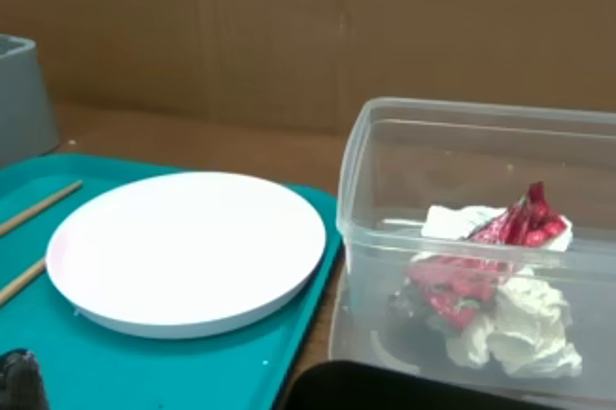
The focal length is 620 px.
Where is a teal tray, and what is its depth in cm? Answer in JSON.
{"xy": [161, 401], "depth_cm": 31.9}
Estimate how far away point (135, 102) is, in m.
0.70
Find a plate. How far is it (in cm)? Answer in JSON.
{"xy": [186, 250], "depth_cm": 43.4}
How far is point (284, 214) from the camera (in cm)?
46.5
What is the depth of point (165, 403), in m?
0.32
